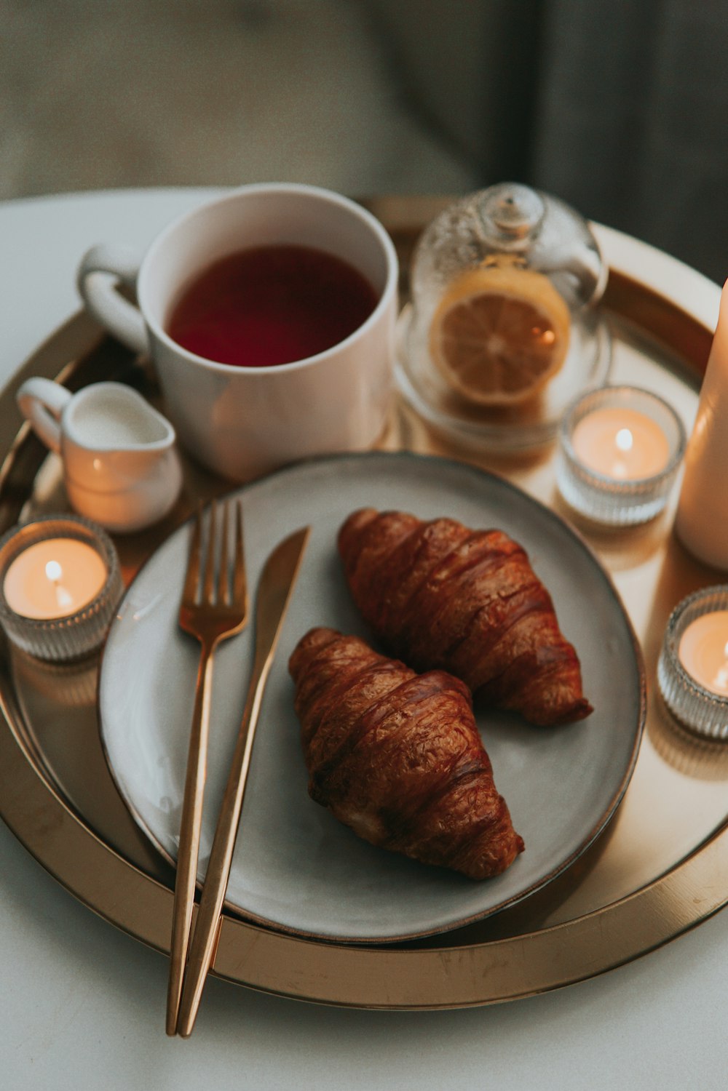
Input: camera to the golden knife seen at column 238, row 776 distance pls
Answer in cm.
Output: The golden knife seen at column 238, row 776 has a depth from the camera of 57 cm.
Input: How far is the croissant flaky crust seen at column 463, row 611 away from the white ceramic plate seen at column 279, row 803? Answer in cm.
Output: A straight line from the croissant flaky crust seen at column 463, row 611 to the white ceramic plate seen at column 279, row 803 would be 9 cm long.
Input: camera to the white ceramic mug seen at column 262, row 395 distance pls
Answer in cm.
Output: Measured from the camera, the white ceramic mug seen at column 262, row 395 is 62 cm away.
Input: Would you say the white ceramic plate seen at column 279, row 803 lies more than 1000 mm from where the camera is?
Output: No.
